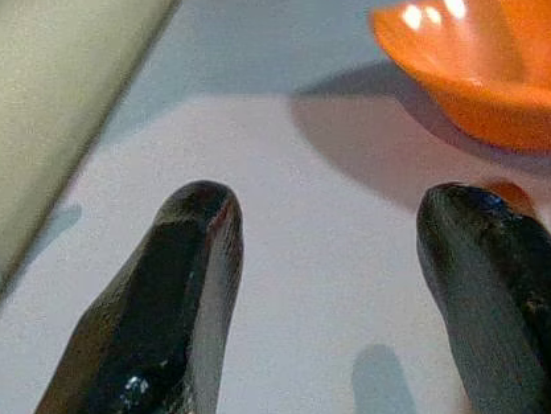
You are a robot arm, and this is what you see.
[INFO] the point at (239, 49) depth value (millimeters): 444
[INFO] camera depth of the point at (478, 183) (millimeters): 288
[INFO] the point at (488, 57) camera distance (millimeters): 362
